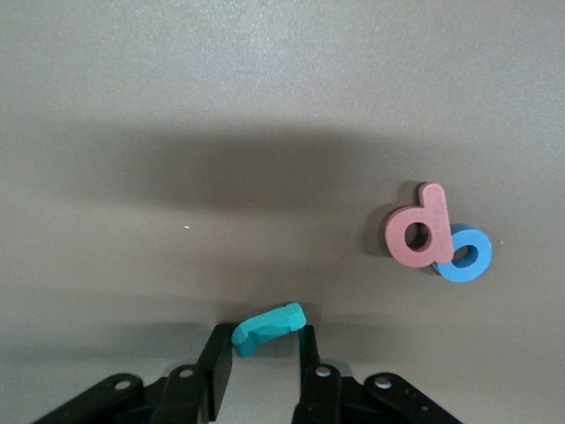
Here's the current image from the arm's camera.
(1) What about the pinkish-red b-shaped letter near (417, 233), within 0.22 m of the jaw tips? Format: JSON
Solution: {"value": true}
